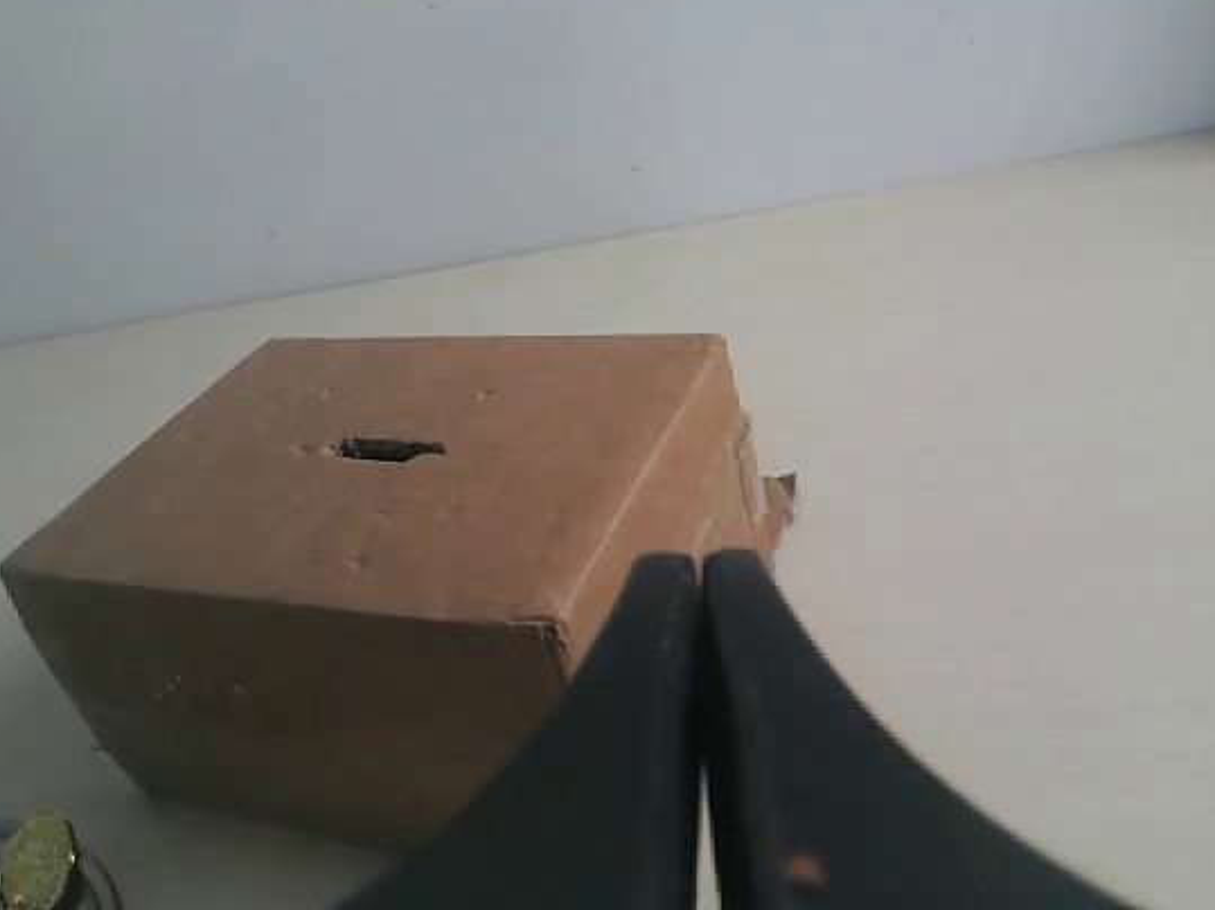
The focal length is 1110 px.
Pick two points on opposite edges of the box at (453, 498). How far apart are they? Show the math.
True size ≈ 23.1 cm
Endpoints: (126, 770), (650, 336)
Size in pixels = √((650 − 126)² + (770 − 336)²) = 680 px
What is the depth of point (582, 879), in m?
0.063
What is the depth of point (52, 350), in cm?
74.7
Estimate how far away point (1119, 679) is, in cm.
33.8
